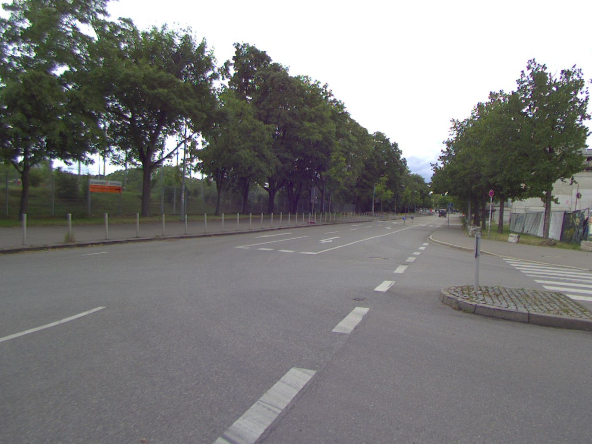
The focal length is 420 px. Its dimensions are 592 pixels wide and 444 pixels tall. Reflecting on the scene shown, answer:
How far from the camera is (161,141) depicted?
103 ft

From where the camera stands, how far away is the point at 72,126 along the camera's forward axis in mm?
19813

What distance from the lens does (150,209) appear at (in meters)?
30.8

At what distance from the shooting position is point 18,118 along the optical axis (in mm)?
18316

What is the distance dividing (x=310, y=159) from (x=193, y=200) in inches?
677

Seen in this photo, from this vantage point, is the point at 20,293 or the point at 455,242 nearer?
the point at 20,293

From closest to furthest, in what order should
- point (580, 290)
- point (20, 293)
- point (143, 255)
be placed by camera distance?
point (20, 293), point (580, 290), point (143, 255)

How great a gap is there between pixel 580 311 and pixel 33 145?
2125cm

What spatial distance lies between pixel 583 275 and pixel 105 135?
2391 cm

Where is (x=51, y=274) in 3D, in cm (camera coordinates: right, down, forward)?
(-507, 105, 888)

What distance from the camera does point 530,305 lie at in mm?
6558

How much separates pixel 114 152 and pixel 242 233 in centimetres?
1102

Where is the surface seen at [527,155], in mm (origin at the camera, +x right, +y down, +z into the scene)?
(13414, -3706, 24473)

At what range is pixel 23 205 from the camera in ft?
65.5

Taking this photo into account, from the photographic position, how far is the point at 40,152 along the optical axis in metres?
18.8

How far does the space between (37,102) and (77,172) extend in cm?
904

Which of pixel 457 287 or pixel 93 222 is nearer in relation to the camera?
pixel 457 287

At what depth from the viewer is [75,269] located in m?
9.64

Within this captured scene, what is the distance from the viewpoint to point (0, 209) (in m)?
20.4

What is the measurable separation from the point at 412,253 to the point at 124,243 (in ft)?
33.4

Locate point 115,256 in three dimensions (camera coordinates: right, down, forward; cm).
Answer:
(-491, 91, 1164)

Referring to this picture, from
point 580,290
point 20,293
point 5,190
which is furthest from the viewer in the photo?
point 5,190
